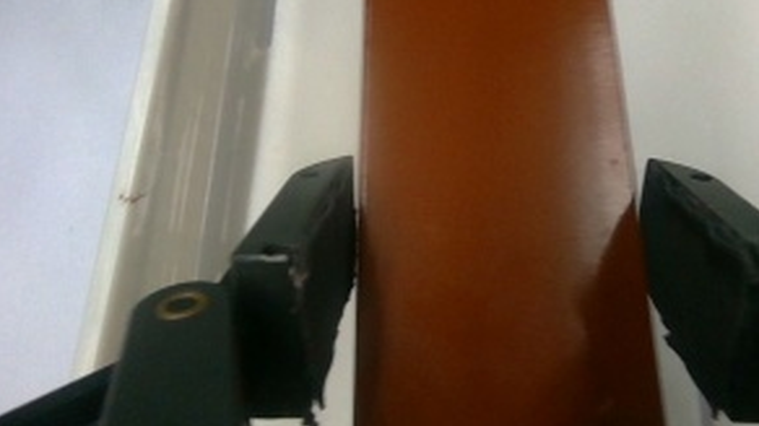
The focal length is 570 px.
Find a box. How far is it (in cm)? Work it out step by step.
Position in the image: (489, 22)
Edges: (362, 176), (632, 176)
Apparent span = 632 - 362 = 270 px
Physical span ≈ 4.1 cm
Distance from the camera = focal length * physical span / apparent span = 570 * 4.1 / 270 = 8.7 cm
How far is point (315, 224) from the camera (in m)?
0.073
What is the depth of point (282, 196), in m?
0.080
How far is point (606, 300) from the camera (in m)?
0.079
